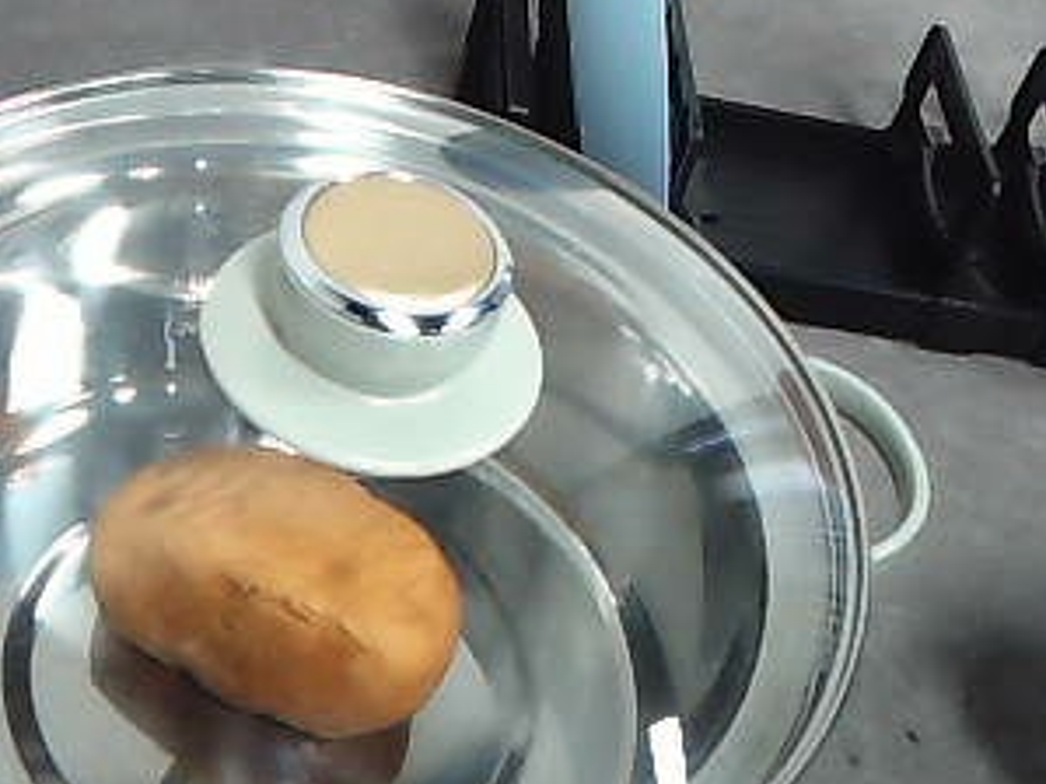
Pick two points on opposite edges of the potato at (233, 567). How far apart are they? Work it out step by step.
Real size ≈ 9.3 cm
Endpoints: (98, 515), (454, 652)
Apparent size = √((454 − 98)² + (652 − 515)²) = 381 px
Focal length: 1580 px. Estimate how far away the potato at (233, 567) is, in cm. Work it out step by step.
Distance from the camera = focal length × real size ÷ apparent size = 1580 × 9.3 ÷ 381 = 38.6 cm
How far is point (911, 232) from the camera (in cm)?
66.8
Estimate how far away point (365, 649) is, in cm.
36.7
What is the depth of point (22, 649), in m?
0.402
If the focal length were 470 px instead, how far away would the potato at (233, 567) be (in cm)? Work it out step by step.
Distance from the camera = focal length × real size ÷ apparent size = 470 × 9.3 ÷ 381 = 11.5 cm
